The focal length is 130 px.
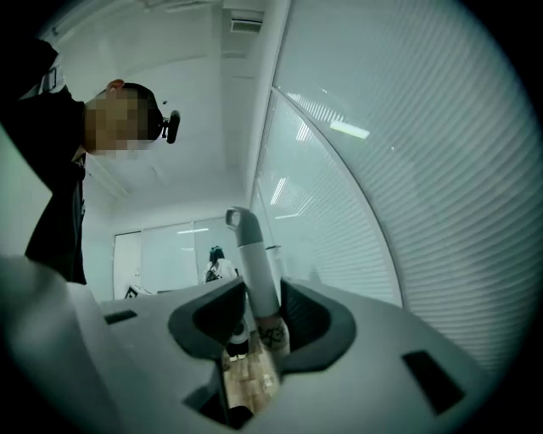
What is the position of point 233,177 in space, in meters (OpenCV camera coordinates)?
(-0.861, -0.937, 2.948)

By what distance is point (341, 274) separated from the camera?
1.766 ft

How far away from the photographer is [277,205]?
46.35 inches

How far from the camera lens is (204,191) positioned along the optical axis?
2.660 meters

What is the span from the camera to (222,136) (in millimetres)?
2133

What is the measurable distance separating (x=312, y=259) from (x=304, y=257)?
0.321 ft

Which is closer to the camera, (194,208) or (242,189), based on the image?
(194,208)

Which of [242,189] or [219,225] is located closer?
[219,225]

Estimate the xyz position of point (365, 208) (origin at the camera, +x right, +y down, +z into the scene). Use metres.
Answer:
(0.335, -0.029, 0.388)

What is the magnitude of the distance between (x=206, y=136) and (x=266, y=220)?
196.8cm

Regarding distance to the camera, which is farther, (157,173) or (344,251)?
(157,173)

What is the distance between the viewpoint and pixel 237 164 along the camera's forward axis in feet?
9.414

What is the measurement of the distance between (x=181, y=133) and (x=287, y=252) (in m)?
2.560

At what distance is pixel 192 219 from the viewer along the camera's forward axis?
7.737 ft

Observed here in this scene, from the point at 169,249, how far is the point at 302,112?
2841 millimetres

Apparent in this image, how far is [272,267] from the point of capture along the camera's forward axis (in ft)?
2.285

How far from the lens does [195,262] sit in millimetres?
2072
